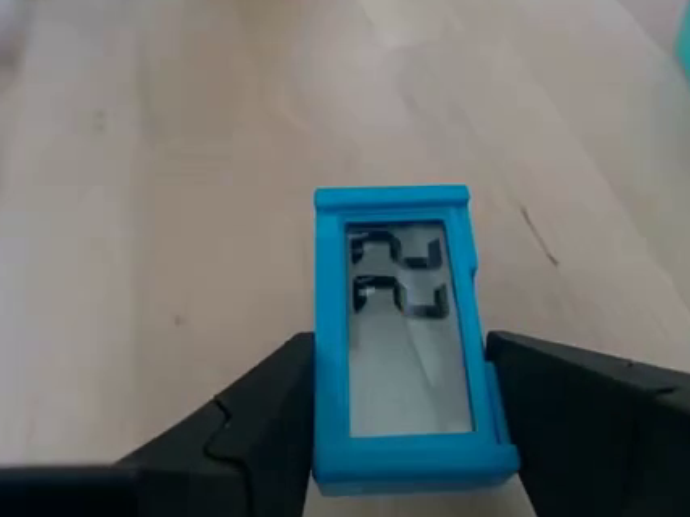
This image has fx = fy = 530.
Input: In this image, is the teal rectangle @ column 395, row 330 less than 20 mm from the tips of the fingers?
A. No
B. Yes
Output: B.
